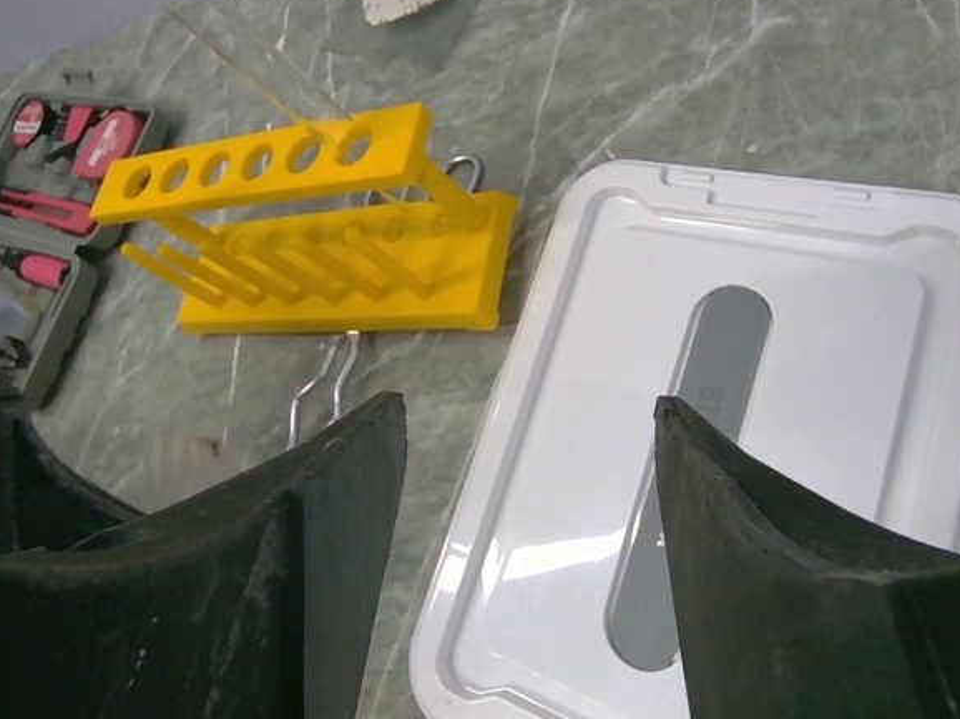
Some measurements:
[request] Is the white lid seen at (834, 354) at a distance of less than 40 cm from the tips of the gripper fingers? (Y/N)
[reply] Y
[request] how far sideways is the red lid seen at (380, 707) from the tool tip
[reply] This photo doesn't show any red lid.
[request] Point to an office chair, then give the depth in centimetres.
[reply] I can't answer that: there isn't an office chair in the photo.
